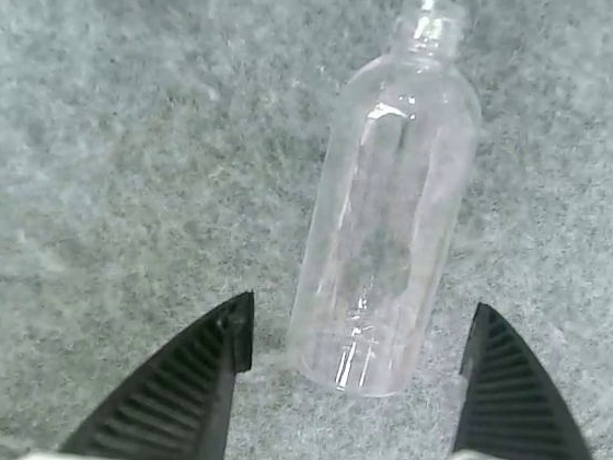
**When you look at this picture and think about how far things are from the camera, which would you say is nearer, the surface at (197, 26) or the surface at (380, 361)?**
surface at (197, 26)

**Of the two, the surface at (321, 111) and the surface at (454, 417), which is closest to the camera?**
surface at (321, 111)

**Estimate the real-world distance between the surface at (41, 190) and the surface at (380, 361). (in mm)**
129

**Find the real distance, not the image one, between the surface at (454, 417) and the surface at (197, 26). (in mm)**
172

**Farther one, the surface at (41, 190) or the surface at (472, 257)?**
surface at (472, 257)

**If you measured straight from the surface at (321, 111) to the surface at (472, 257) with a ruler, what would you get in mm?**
78

